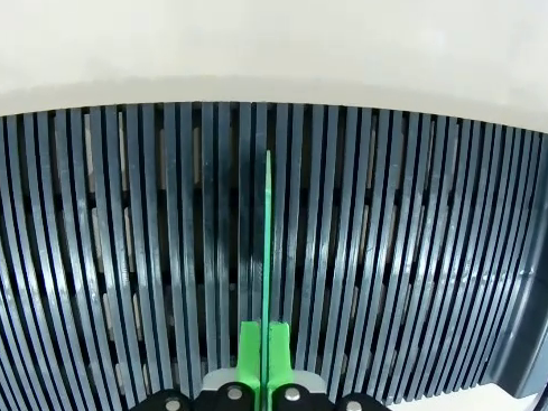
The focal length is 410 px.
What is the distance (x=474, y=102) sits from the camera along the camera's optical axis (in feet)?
0.68

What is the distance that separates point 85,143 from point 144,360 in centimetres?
11.6

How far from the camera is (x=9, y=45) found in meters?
0.16

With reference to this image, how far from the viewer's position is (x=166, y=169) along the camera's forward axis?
0.17m

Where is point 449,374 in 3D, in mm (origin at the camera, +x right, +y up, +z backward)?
(120, -112, -236)

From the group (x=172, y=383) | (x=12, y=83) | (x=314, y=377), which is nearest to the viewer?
(x=314, y=377)

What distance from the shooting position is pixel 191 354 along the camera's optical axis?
195mm

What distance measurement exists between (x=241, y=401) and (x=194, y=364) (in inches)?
3.92

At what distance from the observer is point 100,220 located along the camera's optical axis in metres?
0.17

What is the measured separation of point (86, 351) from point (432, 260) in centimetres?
19.2

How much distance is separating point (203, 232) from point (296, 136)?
0.200 feet

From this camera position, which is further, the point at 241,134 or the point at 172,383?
the point at 172,383

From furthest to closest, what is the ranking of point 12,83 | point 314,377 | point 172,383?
point 172,383 → point 12,83 → point 314,377

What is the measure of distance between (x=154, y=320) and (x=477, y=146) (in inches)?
7.52

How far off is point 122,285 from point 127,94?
0.297ft

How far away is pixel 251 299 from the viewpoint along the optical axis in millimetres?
192

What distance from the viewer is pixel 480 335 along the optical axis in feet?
0.76

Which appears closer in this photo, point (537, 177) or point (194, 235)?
point (194, 235)

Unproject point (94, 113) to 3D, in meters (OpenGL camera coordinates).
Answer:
(-0.076, 0.040, -0.157)

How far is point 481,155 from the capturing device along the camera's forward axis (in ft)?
0.64

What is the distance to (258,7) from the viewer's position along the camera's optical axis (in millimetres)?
175

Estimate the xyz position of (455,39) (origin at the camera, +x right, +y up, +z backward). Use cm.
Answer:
(10.1, 9.3, -19.5)
